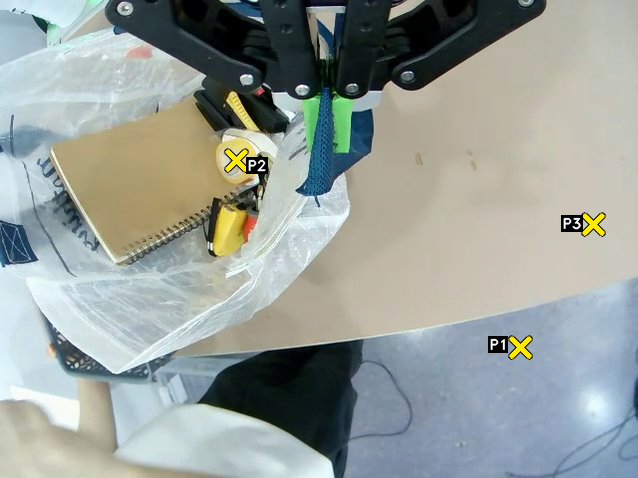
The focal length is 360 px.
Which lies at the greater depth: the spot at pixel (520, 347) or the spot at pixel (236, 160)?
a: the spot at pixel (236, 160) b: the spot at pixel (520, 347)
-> b: the spot at pixel (520, 347)
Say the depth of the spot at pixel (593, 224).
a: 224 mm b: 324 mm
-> b: 324 mm
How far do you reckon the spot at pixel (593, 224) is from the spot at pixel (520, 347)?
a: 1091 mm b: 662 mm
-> a: 1091 mm
